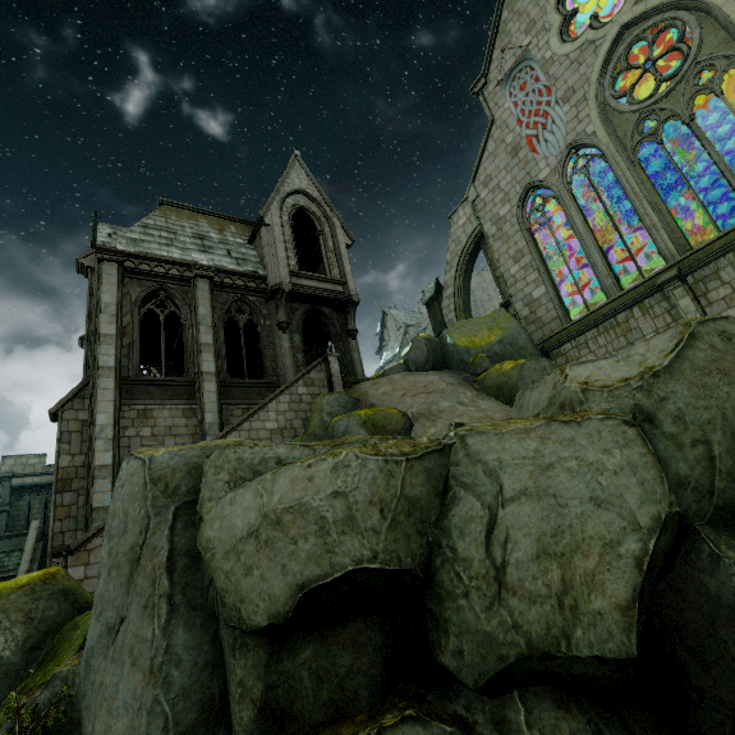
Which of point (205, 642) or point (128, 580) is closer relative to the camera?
point (205, 642)

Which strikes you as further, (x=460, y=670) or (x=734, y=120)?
(x=734, y=120)

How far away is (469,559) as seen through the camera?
331 centimetres

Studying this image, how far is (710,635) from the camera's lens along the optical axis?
3.18 meters

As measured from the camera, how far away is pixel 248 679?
387cm

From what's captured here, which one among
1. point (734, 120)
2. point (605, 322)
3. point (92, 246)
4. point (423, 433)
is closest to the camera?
point (423, 433)

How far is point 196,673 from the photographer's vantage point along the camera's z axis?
458 centimetres

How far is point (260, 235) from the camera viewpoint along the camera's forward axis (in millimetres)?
21713

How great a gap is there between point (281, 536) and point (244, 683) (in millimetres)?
1624

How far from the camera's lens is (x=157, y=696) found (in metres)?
4.36

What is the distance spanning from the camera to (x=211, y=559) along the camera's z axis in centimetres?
421

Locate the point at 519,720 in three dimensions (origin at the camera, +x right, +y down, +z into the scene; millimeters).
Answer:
(1145, 2651, 2982)

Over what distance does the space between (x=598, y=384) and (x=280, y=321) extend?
54.2 feet

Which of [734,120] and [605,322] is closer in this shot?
[605,322]

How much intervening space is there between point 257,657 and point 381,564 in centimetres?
182

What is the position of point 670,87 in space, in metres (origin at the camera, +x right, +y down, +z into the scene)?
(10.34, -9.54, 13.71)

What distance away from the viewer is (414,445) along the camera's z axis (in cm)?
367

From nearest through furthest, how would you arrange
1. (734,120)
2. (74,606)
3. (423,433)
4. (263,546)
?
1. (263,546)
2. (74,606)
3. (423,433)
4. (734,120)

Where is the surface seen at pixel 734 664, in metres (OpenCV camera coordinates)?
(2.84, 2.29, 3.01)

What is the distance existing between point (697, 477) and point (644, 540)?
3.01ft

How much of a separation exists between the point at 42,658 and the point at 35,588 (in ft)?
3.83

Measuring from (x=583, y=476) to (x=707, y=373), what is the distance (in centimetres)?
166

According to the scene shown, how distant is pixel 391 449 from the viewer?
3.60 metres
